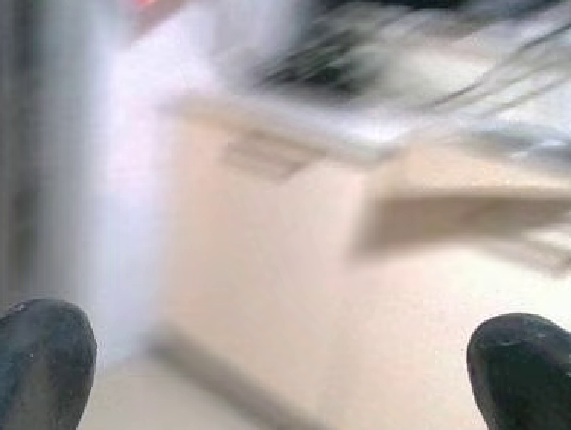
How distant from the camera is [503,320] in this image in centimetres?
10.1

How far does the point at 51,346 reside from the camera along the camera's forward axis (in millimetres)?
79

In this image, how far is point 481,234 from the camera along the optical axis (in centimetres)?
95.4

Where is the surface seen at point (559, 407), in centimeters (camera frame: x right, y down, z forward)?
(3.4, 2.4, 7.9)

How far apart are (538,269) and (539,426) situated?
0.920 metres

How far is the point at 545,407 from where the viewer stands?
0.081 metres

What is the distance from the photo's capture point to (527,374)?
88 mm

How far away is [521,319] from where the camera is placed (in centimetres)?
9.8

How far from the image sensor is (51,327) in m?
0.082

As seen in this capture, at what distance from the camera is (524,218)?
935mm

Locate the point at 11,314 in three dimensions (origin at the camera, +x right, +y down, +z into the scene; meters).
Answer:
(-0.040, 0.014, 0.086)

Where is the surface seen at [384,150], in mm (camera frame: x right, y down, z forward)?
(154, -100, 1001)

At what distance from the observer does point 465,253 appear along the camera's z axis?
965 mm
